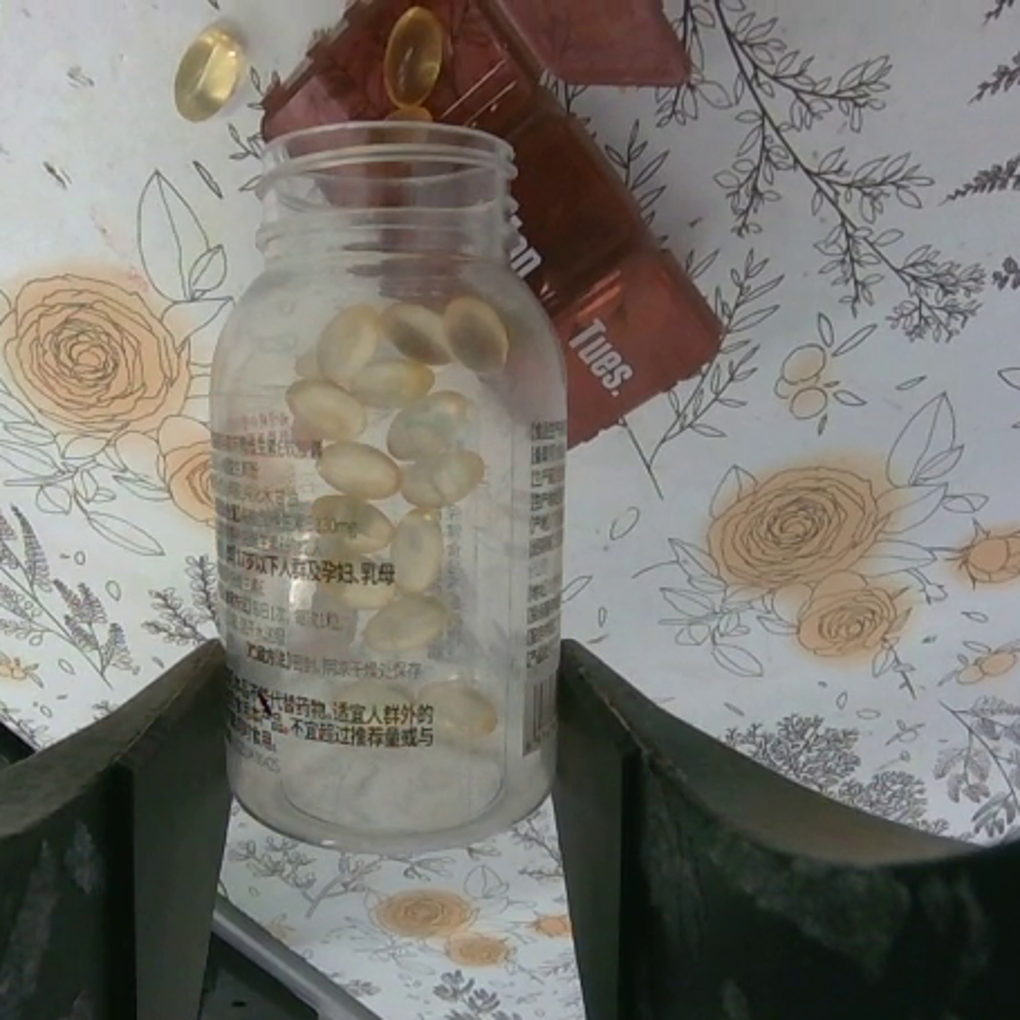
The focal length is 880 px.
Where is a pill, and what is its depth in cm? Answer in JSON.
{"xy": [355, 469], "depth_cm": 10.7}
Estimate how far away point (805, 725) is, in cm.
27.2
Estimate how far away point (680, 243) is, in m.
0.171
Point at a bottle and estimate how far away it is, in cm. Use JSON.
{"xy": [391, 397], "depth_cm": 10.7}
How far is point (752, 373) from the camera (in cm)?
19.0
